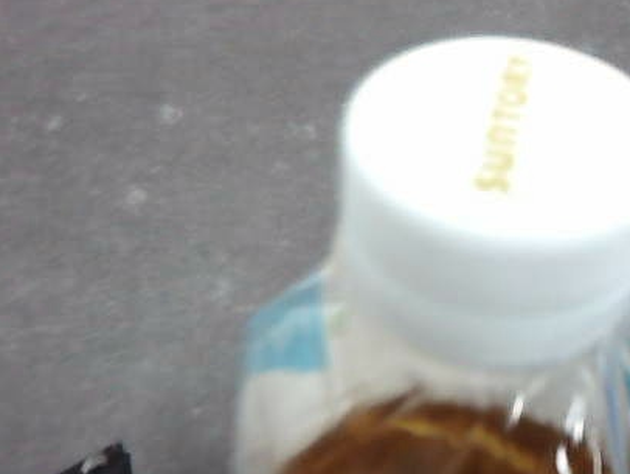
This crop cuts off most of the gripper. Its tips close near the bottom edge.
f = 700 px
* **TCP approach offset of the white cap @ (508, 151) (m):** 0.027
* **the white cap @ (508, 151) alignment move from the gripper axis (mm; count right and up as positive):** 20, 49
